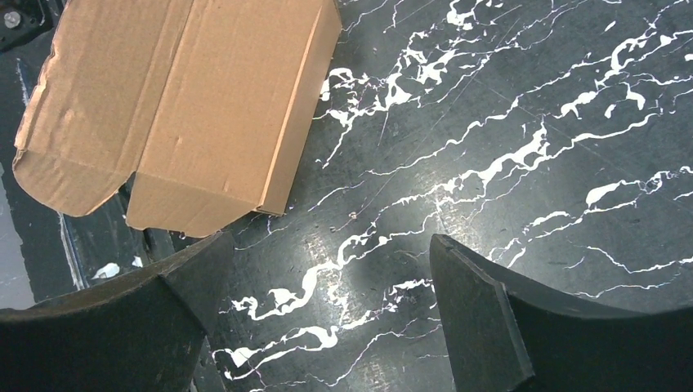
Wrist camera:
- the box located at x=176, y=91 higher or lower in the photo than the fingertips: Higher.
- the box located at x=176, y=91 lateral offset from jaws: Left 3 in.
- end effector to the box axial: 4 in.
